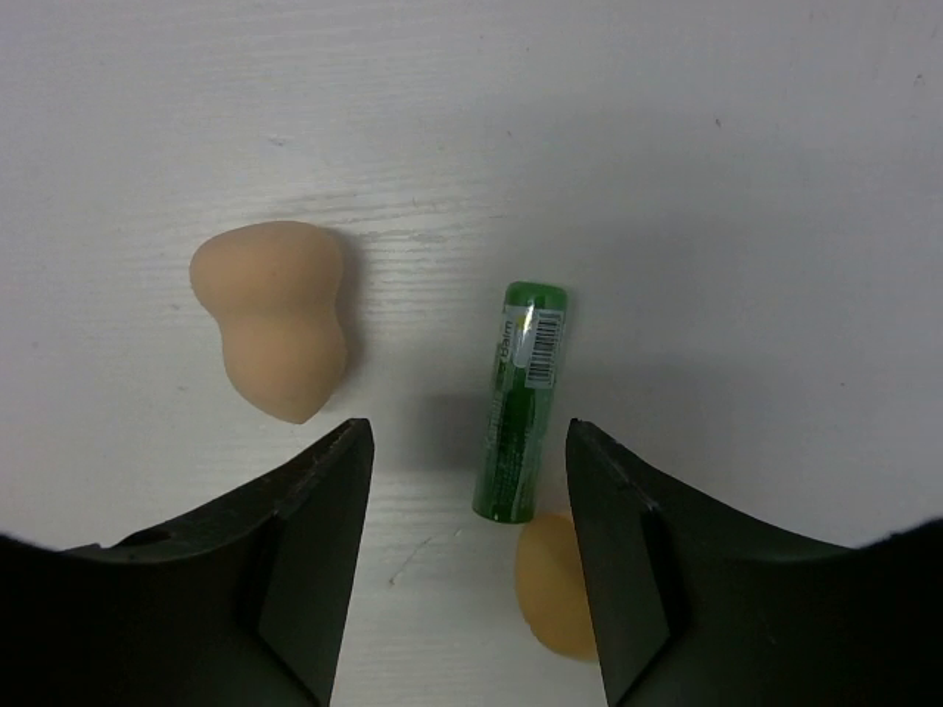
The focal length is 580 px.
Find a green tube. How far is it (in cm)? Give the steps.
Location: (523, 402)
Opposite edges: (500, 521), (539, 285)
Size in the image = sqrt((539 - 500)^2 + (521 - 285)^2) = 239 px
Physical size ≈ 6.8 cm
Depth = focal length * physical size / size in the image = 580 * 6.8 / 239 = 16.5 cm
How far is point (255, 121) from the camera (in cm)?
16.8
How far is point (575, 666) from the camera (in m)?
0.187
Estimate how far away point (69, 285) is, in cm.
17.8
